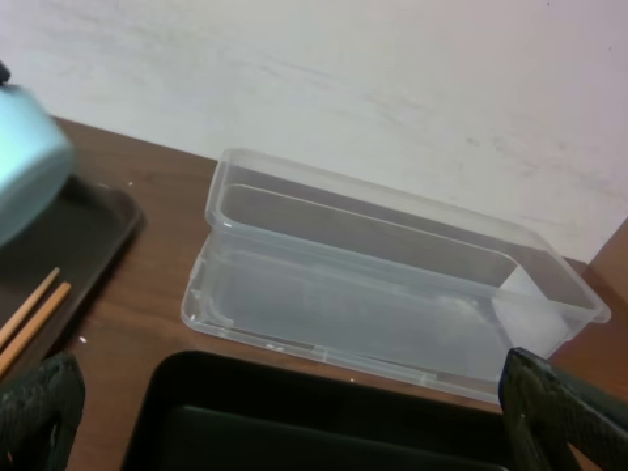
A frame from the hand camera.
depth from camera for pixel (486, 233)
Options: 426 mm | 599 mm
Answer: 426 mm
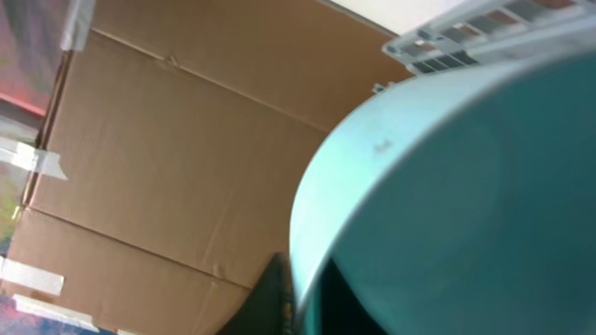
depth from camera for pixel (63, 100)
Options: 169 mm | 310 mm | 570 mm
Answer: 570 mm
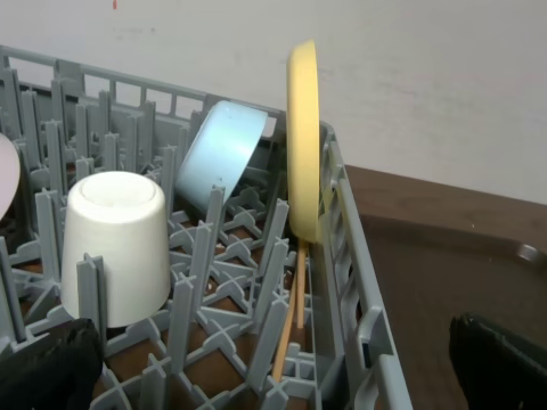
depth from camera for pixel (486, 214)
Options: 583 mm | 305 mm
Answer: 583 mm
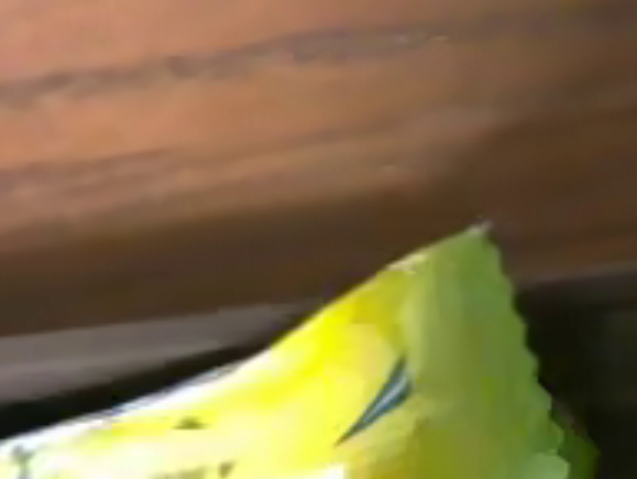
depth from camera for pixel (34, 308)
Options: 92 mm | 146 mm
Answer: 146 mm
